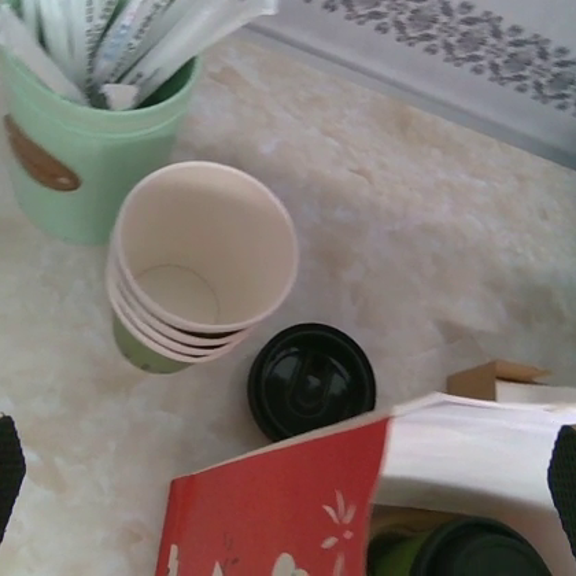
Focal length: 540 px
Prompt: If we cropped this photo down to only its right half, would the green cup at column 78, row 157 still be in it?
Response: no

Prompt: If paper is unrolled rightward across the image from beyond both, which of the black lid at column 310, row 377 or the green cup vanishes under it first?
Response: the green cup

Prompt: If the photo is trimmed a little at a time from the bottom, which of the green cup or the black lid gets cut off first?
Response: the black lid

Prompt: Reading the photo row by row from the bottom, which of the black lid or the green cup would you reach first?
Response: the black lid

